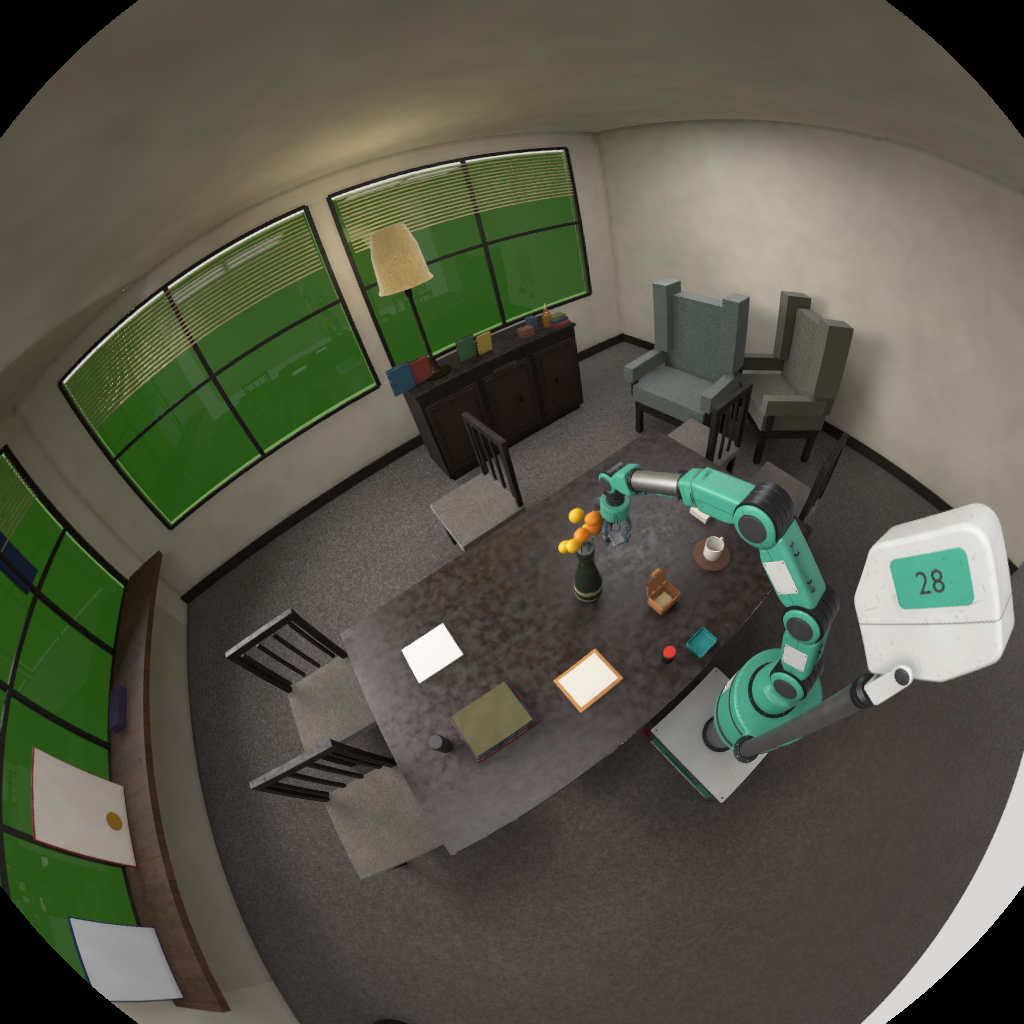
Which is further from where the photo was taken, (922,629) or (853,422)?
(853,422)

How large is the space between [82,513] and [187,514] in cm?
123.1

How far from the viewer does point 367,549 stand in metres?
3.22

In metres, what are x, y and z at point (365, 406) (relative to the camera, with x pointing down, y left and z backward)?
(-1.058, 1.469, -3.542)

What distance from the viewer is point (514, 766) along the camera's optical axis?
1.23 metres

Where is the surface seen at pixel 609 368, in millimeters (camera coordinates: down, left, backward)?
(-1804, -1226, -4468)

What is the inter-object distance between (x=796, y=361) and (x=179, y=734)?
20.780 feet

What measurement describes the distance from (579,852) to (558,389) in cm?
370.8

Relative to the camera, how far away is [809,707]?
2.798 feet

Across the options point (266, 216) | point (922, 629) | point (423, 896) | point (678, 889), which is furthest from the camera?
point (266, 216)

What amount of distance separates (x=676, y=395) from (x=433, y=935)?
4210 millimetres

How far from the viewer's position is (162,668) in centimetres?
227.4

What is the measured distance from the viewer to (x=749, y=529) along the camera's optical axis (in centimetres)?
68.7

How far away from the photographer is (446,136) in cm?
209.8

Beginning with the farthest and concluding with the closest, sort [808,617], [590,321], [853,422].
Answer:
[590,321]
[853,422]
[808,617]

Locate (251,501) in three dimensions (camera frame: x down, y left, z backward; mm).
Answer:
(-108, 2676, -3295)

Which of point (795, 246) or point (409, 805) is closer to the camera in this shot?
point (409, 805)

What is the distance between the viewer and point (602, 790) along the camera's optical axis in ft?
5.39

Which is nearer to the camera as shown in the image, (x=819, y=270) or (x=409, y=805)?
(x=409, y=805)

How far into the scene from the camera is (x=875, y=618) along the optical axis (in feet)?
1.09

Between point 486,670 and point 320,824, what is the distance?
1758 mm

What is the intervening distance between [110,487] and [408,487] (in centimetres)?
318.5

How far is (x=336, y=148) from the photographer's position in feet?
4.81
